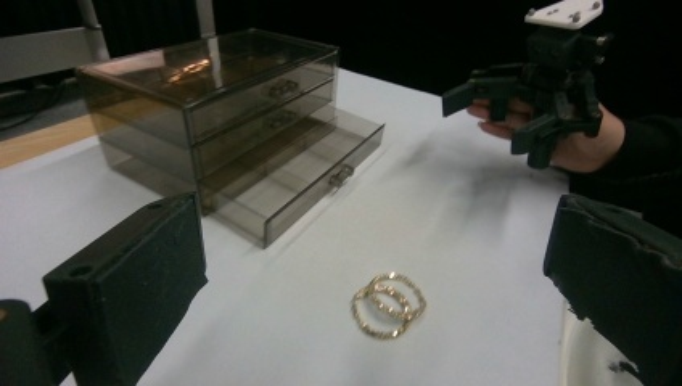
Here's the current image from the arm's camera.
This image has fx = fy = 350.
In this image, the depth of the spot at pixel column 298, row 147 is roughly 0.418 metres.
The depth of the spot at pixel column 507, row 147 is 0.480 metres.
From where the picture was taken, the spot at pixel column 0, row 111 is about 1.495 metres away.
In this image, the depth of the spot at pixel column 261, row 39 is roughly 0.410 metres.
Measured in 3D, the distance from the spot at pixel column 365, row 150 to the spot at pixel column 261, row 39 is 0.180 metres.
